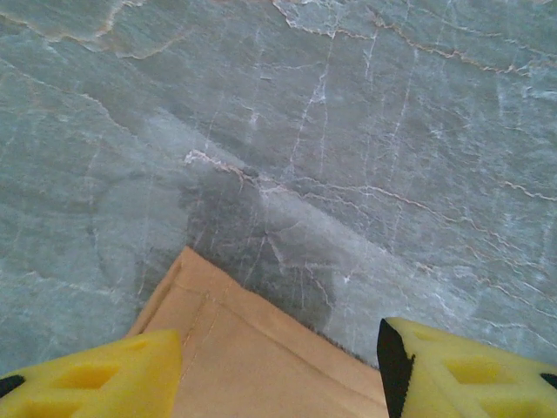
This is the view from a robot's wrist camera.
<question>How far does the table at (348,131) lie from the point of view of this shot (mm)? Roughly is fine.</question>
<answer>129</answer>
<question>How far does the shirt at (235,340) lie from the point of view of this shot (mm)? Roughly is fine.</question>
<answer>126</answer>
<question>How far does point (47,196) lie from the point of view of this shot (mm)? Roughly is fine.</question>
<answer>114</answer>
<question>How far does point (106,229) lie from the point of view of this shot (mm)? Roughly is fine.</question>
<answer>117</answer>
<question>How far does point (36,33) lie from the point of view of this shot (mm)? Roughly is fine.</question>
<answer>112</answer>
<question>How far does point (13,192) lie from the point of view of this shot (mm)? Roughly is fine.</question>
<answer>112</answer>
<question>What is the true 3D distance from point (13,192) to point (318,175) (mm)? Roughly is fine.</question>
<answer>104</answer>
